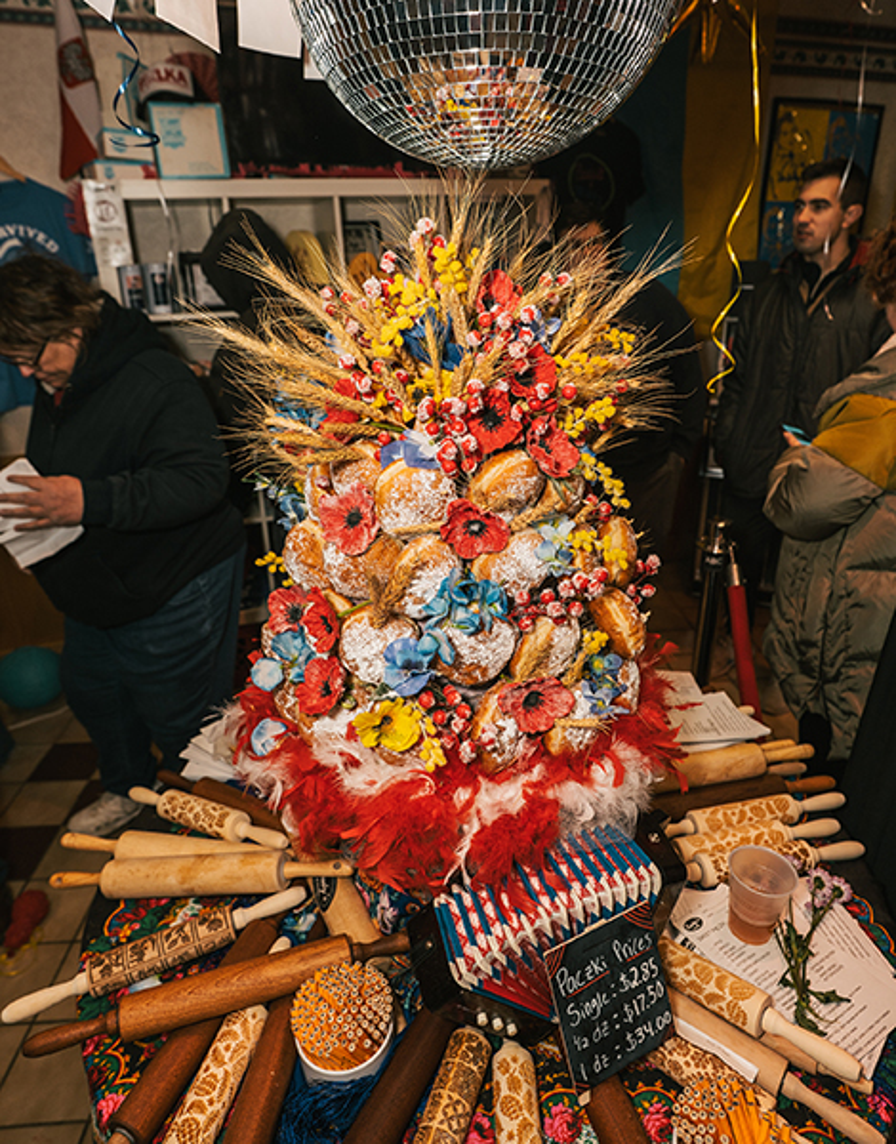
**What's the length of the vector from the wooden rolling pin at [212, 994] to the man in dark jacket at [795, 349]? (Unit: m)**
approx. 1.947 m

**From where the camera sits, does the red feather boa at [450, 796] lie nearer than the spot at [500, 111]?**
no

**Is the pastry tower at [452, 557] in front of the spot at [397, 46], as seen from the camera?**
no

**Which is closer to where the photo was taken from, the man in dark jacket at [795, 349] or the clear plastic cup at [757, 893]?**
the clear plastic cup

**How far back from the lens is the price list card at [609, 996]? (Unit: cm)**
approx. 79.7 cm

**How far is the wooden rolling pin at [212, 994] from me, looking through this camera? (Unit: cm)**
approx. 82.6 cm

